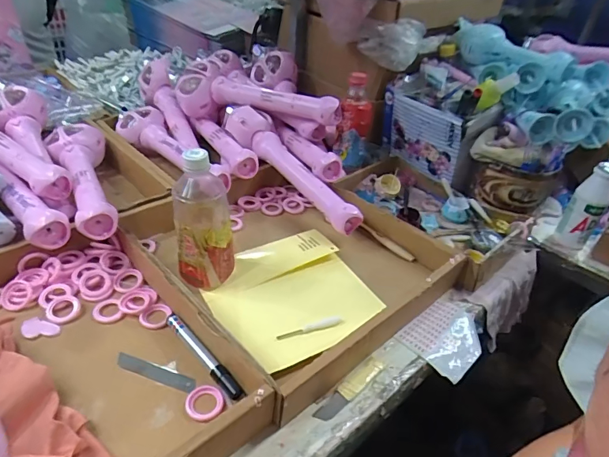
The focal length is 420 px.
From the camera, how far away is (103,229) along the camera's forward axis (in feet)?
1.801

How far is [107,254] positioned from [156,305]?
0.113 m

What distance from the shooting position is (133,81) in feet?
3.115

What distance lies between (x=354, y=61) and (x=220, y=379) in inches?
25.52

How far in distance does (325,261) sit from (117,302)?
0.942 ft

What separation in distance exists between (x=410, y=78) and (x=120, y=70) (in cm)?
70.0

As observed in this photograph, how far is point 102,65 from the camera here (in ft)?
3.561

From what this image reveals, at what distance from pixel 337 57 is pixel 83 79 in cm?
63.0

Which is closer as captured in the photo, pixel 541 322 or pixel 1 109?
pixel 1 109

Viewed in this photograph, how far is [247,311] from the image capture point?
0.538m

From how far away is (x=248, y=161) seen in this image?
2.314ft

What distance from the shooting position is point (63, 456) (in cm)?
36.3

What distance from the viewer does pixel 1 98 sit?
28.42 inches

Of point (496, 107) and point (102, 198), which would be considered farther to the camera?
point (496, 107)

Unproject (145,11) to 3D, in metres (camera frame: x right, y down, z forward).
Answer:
(-0.484, -0.662, 1.289)

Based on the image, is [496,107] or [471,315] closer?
[471,315]

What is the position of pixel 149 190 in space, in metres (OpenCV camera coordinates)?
(-0.266, -0.065, 0.726)

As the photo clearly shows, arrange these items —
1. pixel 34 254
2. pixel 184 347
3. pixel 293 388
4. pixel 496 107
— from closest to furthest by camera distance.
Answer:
pixel 293 388, pixel 184 347, pixel 34 254, pixel 496 107

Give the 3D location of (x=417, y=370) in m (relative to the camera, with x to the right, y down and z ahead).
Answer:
(0.134, 0.167, 0.499)

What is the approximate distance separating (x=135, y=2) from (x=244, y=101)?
2.480 ft

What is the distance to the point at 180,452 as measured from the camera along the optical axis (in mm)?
343

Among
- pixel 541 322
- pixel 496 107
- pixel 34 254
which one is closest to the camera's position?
pixel 34 254

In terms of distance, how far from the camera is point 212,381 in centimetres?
45.0
